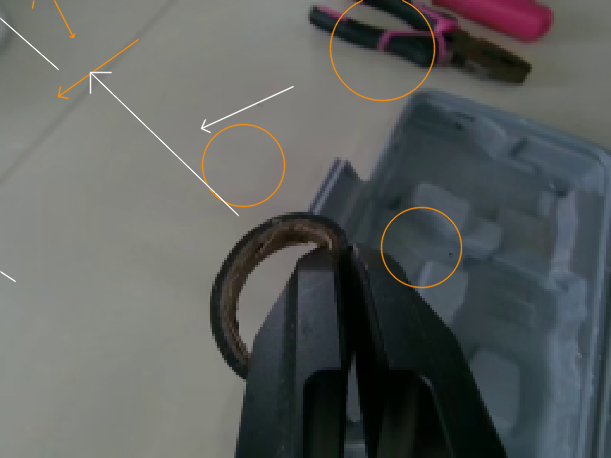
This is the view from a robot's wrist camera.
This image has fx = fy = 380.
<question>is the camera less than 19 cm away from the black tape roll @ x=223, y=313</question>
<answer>yes</answer>
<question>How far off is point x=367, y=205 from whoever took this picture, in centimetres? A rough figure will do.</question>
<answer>approx. 19 cm</answer>
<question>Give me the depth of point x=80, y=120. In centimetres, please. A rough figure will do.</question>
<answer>approx. 23 cm</answer>
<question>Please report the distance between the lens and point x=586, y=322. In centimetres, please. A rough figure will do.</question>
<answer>approx. 17 cm</answer>
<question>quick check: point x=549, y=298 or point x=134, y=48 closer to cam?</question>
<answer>point x=549, y=298</answer>
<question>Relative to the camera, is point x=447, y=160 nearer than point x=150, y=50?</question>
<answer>yes</answer>
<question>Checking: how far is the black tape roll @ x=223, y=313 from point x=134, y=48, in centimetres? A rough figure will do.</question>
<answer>approx. 25 cm</answer>
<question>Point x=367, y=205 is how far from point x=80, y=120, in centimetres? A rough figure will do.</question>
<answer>approx. 18 cm</answer>
